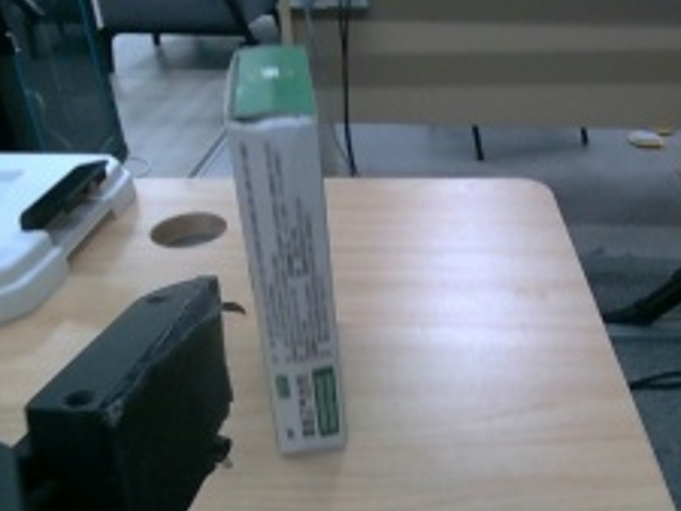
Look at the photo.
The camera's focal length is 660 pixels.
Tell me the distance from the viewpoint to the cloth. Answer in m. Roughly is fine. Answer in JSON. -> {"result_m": null}
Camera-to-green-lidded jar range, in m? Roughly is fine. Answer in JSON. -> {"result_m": null}
